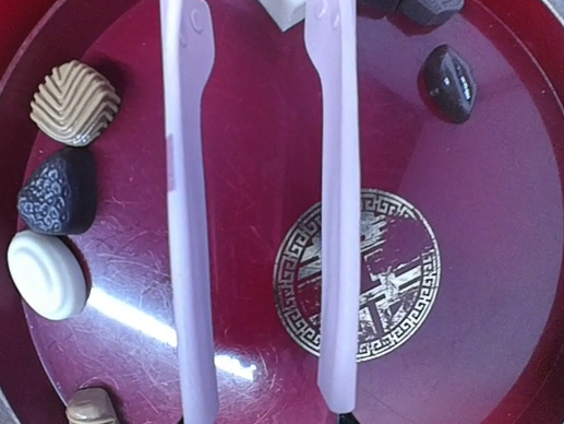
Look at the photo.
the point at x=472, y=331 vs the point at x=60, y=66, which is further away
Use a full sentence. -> Checking the point at x=472, y=331 against the point at x=60, y=66, the farther from the camera turns out to be the point at x=472, y=331.
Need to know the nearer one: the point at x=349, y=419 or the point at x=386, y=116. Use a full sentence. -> Looking at the point at x=349, y=419 and the point at x=386, y=116, what sits nearer the lens is the point at x=349, y=419.
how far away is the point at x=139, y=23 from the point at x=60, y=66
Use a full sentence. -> The straight-line distance between the point at x=60, y=66 and the point at x=139, y=23 is 3.4cm.
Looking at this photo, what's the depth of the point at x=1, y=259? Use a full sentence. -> Along the camera's viewing axis, the point at x=1, y=259 is 11.4cm out.
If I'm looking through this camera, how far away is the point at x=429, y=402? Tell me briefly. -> The point at x=429, y=402 is at a depth of 15.1cm.
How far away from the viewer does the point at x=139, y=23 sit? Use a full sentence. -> The z-distance from the camera to the point at x=139, y=23 is 12.3cm.
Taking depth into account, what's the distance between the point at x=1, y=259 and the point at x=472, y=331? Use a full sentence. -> Measured in 3D, the distance from the point at x=1, y=259 to the point at x=472, y=331 is 20.5cm.
